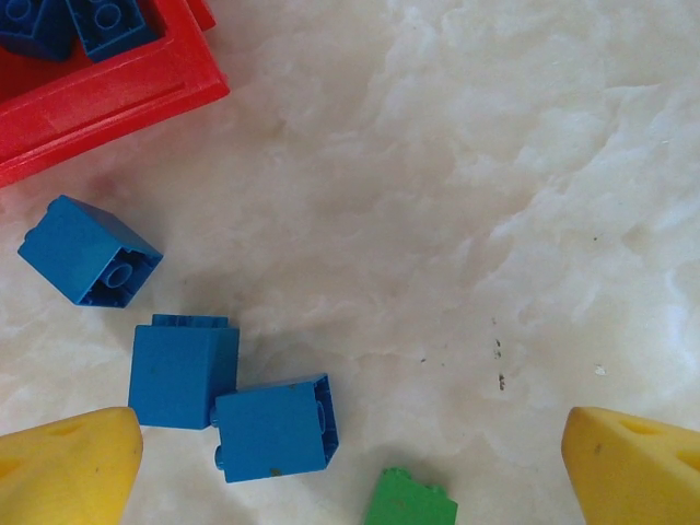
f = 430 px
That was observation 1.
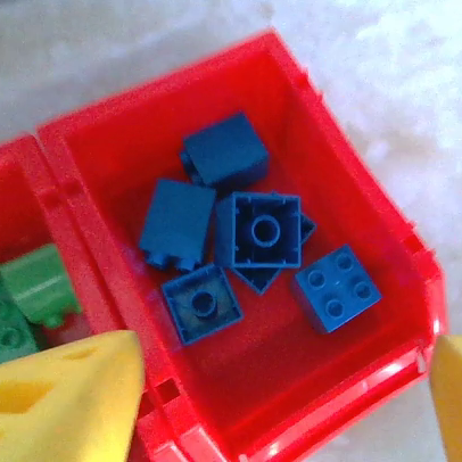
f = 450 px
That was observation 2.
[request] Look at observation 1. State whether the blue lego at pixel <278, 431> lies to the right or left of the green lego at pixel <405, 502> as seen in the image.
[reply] Left.
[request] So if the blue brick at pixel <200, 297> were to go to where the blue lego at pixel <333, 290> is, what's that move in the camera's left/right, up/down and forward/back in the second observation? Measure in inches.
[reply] 2.7 in to the right, 0.3 in up, 0.7 in back.
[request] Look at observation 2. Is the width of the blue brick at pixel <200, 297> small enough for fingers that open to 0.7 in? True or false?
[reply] False.
